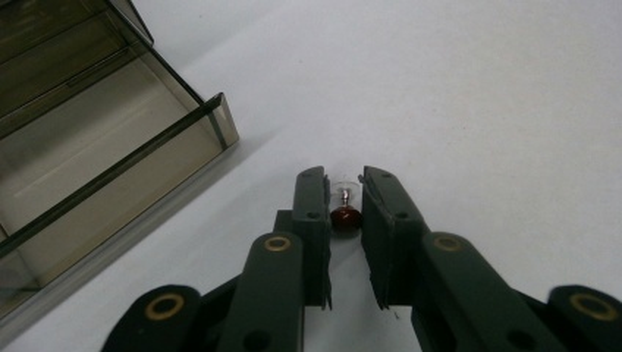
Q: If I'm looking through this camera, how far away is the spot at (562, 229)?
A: 114 millimeters.
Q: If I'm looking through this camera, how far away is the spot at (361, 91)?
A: 133 millimeters.
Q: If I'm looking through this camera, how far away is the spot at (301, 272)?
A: 62 millimeters.
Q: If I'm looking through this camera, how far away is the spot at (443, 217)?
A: 115 millimeters.
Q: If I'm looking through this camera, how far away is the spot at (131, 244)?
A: 107 millimeters.
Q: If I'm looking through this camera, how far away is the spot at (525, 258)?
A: 110 millimeters.
